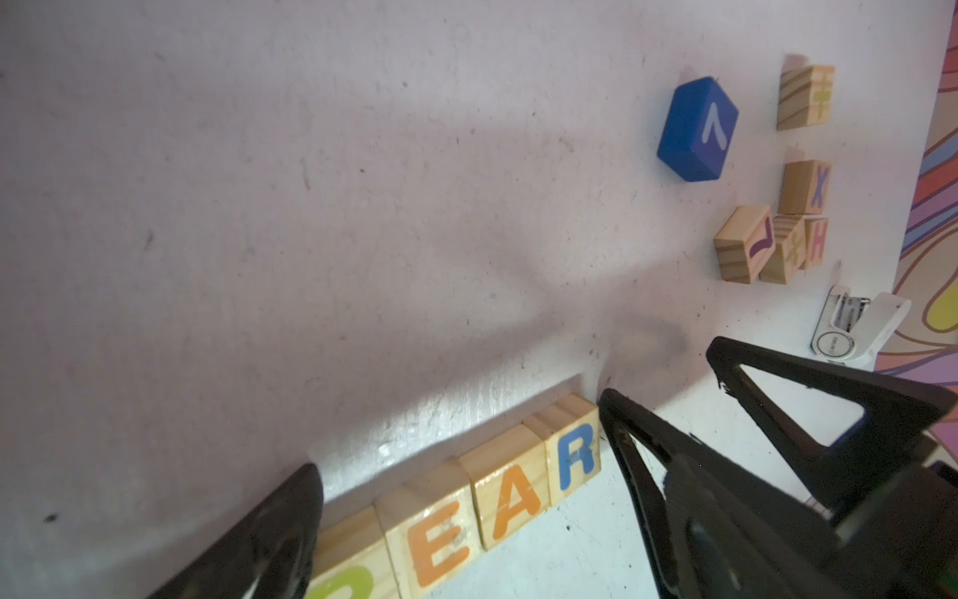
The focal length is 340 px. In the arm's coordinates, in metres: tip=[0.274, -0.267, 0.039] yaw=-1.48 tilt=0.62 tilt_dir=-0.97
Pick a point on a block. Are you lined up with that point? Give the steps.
Block: at (703, 113)
Spot straight below the gripper: (441, 435)
Offset right in the image: about 0.114 m
Offset up in the image: about 0.111 m
Image right, in the arm's axes = (cos(yaw), sin(yaw)) = (cos(-1.48), sin(-1.48)) = (0.091, -0.996)
Image up, in the arm's axes = (-sin(yaw), cos(yaw)) = (0.996, 0.091)
Move = offset right * image right + offset up * image up = 0.114 * (0.091, -0.996) + 0.111 * (0.996, 0.091) = (0.121, -0.103) m
New position = tip + move = (0.274, -0.267) + (0.121, -0.103) = (0.395, -0.370) m
Distance to move = sqrt(0.121^2 + (-0.103)^2) = 0.159 m
Lined up (within 0.02 m)? 0.159 >= 0.02, so no
